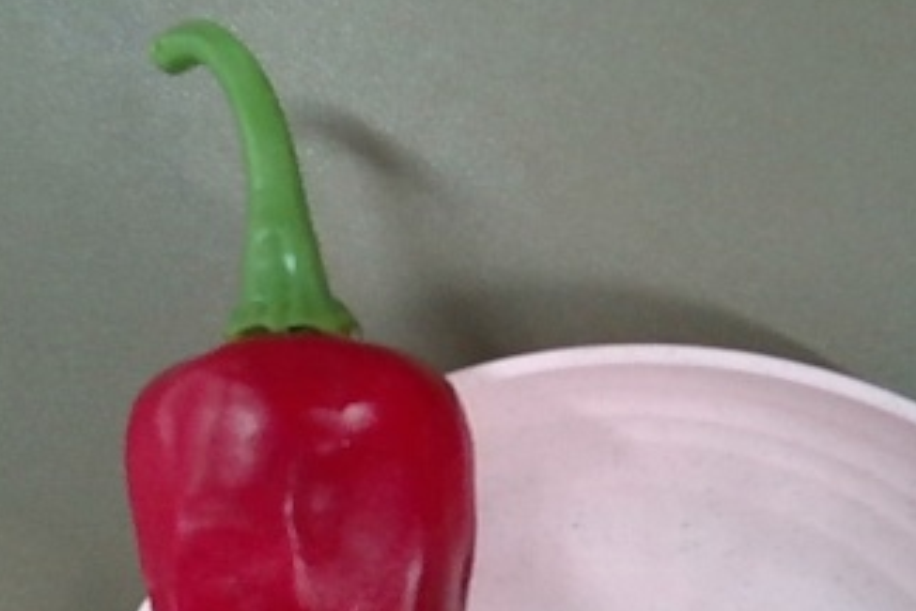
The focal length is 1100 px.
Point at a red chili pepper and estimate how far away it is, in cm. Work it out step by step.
Position in the image: (302, 463)
Endpoints: (133, 520), (472, 520)
Apparent size = 472 - 133 = 339 px
Real size ~ 3.6 cm
Distance = focal length * real size / apparent size = 1100 * 3.6 / 339 = 11.7 cm
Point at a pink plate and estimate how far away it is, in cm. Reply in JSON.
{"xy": [776, 598], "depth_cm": 18.1}
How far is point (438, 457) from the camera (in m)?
0.11
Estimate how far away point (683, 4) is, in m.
0.19
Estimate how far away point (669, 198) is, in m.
0.19
